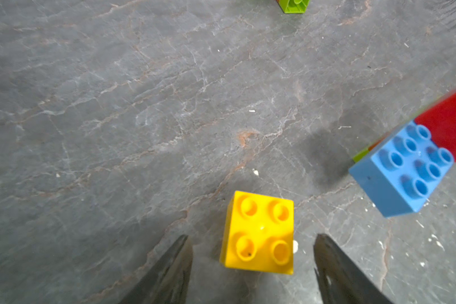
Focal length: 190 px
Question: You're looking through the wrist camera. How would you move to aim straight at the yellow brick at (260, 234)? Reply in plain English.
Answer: Just 0.003 m to the right and 0.011 m up.

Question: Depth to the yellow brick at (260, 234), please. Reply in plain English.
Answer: Around 0.091 m.

